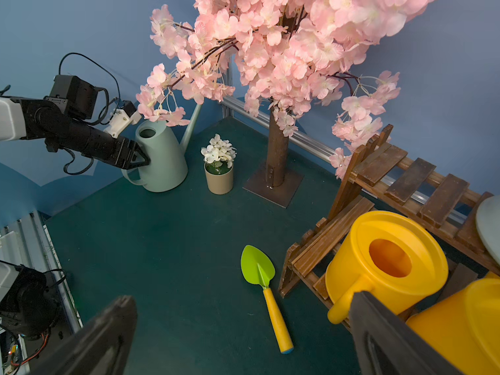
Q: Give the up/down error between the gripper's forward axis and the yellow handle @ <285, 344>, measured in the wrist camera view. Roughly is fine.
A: 33 cm down
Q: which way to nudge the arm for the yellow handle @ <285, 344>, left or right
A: right
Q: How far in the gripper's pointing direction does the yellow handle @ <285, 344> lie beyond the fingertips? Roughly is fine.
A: about 18 cm
